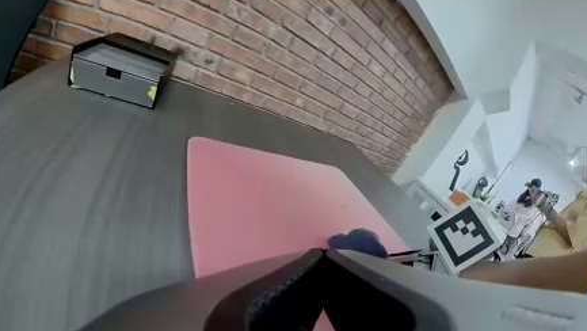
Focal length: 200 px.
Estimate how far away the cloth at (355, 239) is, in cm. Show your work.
Real span ~ 8.4 cm
Opposite edges: (332, 236), (383, 244)
Span in the image = sqrt((383 - 332)**2 + (244 - 236)**2) = 52 px
Depth = focal length * real span / span in the image = 200 * 8.4 / 52 = 32.3 cm
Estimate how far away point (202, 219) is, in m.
0.233
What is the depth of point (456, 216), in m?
0.207
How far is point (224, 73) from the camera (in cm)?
61.4
